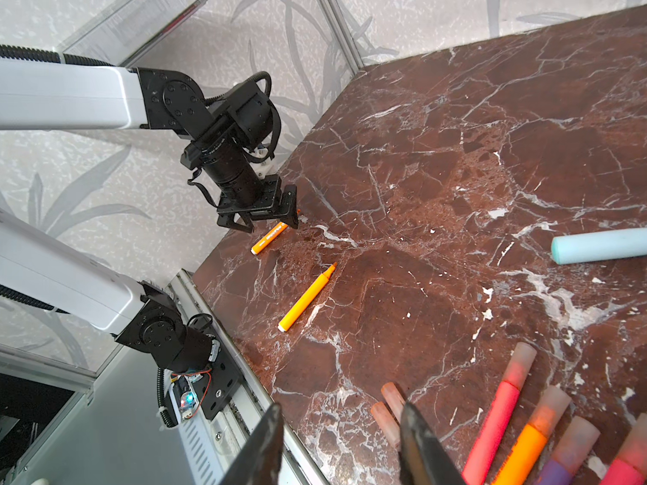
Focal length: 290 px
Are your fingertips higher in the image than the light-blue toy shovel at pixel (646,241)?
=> no
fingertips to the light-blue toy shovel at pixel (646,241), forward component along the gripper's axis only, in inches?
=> about 6.0 inches
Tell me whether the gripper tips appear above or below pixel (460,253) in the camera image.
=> below
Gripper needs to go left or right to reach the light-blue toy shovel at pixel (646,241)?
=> right
